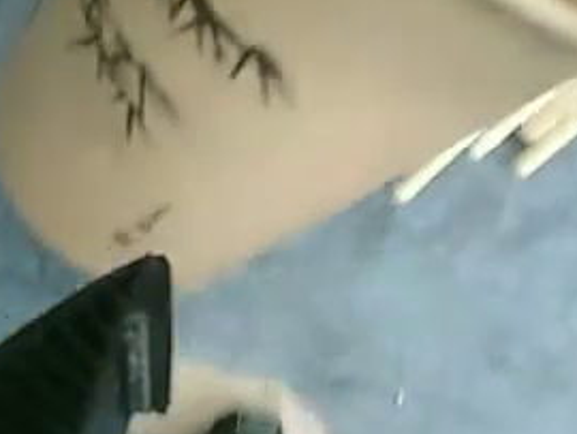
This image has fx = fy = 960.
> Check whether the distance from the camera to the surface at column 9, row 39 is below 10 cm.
no
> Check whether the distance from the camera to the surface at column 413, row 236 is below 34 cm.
yes
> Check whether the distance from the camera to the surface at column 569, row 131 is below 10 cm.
no
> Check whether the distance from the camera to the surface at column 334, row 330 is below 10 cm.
no
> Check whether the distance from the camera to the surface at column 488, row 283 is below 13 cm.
no
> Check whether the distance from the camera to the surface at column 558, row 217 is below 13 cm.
no
